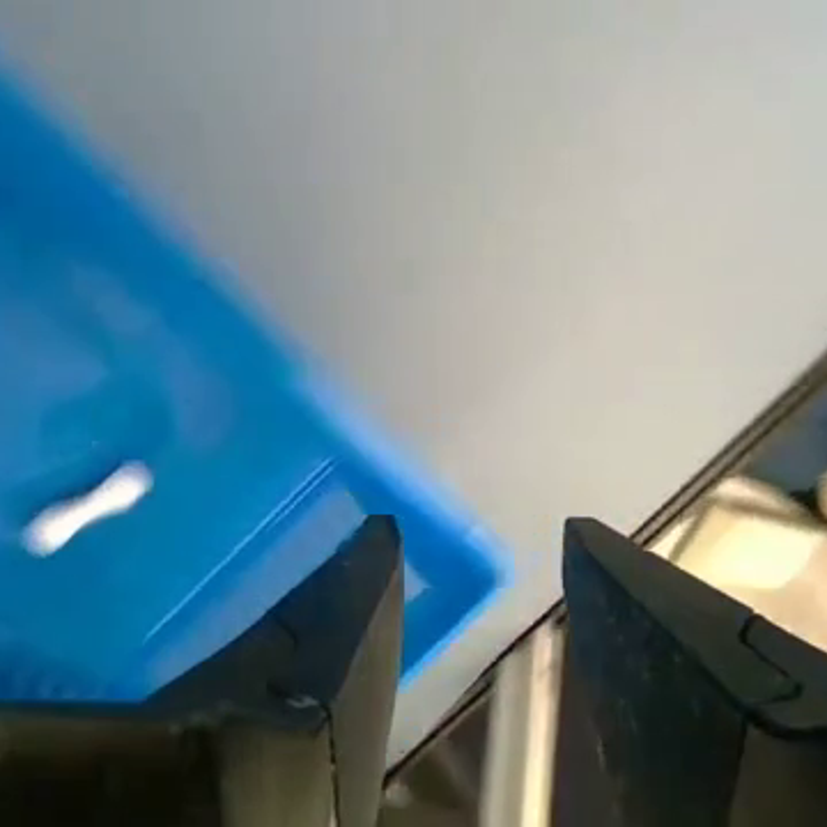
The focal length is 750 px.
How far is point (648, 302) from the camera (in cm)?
23.8
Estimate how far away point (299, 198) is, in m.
0.157
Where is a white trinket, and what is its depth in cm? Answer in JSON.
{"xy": [90, 506], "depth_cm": 16.7}
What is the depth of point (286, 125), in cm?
14.7
